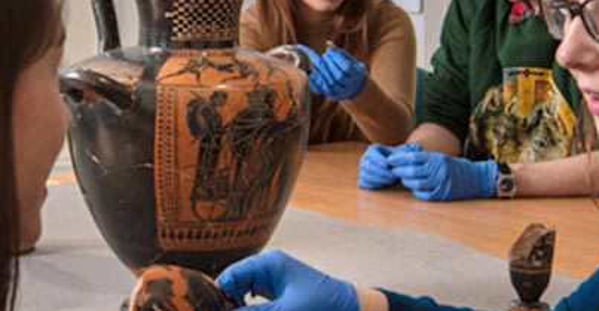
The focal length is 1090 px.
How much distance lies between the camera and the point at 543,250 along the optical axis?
144 centimetres

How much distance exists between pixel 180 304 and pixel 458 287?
0.56m

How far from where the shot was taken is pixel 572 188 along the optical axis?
2.06 metres

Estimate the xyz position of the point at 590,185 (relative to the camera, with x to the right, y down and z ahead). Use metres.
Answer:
(0.52, 0.05, 1.94)

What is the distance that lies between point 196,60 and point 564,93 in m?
1.18

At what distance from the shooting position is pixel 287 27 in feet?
9.01

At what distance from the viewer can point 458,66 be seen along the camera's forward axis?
8.87ft

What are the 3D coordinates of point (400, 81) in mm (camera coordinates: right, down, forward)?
(256, -188, 2753)

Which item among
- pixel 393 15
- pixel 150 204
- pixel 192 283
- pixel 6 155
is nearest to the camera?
pixel 6 155

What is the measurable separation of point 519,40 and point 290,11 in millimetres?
636

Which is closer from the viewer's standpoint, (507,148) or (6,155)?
(6,155)

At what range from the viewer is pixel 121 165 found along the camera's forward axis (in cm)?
137

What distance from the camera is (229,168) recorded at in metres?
1.36

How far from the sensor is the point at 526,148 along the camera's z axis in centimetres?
240

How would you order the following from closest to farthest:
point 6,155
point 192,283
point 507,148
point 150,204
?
1. point 6,155
2. point 192,283
3. point 150,204
4. point 507,148

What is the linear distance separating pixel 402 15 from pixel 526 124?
0.59 m

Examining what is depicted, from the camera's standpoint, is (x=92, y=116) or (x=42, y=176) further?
(x=92, y=116)

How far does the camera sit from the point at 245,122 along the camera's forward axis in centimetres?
136

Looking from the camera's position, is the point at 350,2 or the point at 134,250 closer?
the point at 134,250

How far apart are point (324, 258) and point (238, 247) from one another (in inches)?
11.1

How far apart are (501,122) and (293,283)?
1350 millimetres

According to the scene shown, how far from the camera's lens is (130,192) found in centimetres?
138

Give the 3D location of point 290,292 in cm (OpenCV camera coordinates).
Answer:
(-1, 15, 121)
